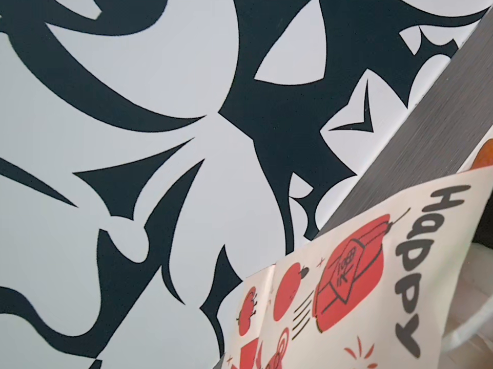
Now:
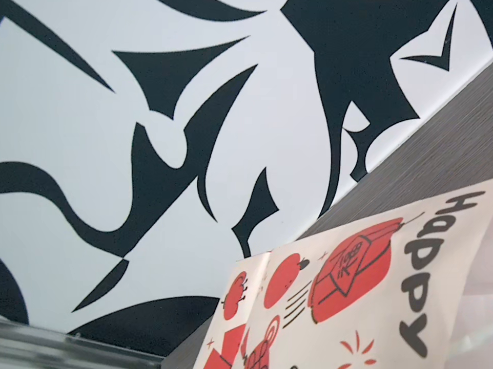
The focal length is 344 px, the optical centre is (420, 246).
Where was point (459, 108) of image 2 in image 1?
[386, 160]
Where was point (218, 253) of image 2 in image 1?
[188, 336]
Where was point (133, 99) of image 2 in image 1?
[95, 210]
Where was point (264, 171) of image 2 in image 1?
[223, 249]
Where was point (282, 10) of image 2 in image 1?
[220, 112]
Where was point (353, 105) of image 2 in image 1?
[295, 176]
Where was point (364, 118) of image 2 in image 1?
[307, 185]
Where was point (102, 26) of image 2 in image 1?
[62, 154]
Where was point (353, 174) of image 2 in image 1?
[306, 235]
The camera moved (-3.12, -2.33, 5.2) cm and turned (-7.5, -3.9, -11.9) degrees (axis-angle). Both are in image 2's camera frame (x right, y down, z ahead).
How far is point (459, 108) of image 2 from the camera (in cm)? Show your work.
In image 1: (386, 160)
Lens distortion: small, but non-square pixels can throw off triangulation
Depth ≈ 40.7 cm
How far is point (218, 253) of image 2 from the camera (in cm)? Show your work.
In image 1: (188, 336)
Lens distortion: small, but non-square pixels can throw off triangulation
Depth ≈ 46.6 cm
